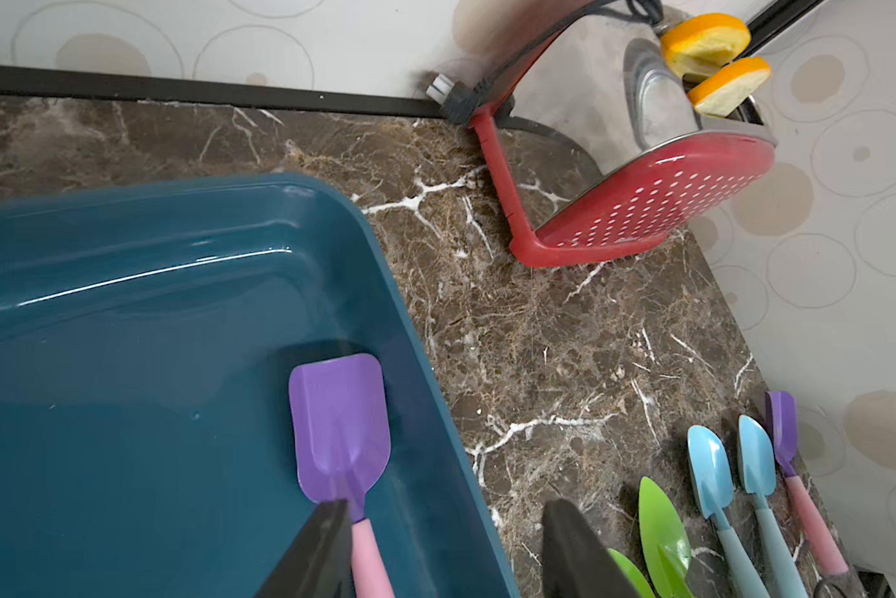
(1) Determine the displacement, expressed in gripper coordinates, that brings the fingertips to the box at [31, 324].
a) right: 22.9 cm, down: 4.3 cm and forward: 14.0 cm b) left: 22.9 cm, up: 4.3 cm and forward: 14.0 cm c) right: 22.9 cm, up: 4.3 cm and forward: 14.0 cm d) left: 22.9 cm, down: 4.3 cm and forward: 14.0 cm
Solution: d) left: 22.9 cm, down: 4.3 cm and forward: 14.0 cm
